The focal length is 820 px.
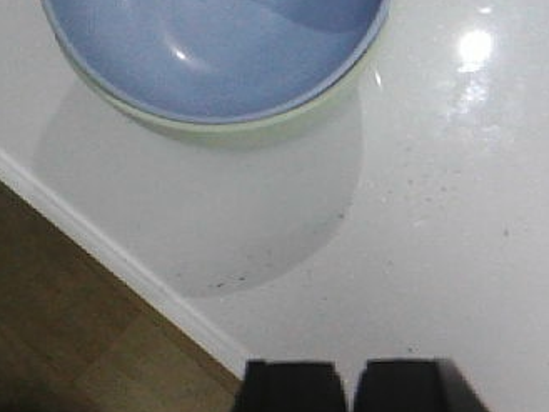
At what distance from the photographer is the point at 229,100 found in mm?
343

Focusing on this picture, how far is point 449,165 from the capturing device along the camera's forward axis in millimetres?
350

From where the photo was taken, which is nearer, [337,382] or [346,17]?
[337,382]

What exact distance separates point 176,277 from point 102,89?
8.3cm

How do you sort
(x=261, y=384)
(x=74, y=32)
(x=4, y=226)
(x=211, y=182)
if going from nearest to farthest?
(x=261, y=384)
(x=74, y=32)
(x=211, y=182)
(x=4, y=226)

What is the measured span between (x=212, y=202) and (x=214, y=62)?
60 millimetres

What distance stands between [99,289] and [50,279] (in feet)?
0.214

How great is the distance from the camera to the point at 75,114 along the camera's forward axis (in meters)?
0.373

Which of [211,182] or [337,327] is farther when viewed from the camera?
[211,182]

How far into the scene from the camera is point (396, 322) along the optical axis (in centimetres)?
32.7

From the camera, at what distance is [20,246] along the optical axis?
1.111 metres

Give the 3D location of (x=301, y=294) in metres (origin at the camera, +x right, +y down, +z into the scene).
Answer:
(0.011, 0.036, 0.335)

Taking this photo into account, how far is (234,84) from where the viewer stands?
1.145 feet

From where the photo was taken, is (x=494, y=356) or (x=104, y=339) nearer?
(x=494, y=356)

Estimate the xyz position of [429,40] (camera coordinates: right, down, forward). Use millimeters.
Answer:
(71, -76, 373)

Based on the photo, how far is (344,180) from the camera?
1.152 feet

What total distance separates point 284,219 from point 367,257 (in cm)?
3.9

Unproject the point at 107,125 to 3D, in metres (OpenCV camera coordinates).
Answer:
(-0.073, -0.035, 0.370)

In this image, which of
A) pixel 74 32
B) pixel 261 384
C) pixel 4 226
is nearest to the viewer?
pixel 261 384

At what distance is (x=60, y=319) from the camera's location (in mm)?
1071

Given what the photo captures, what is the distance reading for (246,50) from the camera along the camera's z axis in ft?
1.165

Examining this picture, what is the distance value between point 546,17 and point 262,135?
0.156 m

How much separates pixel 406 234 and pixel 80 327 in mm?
796
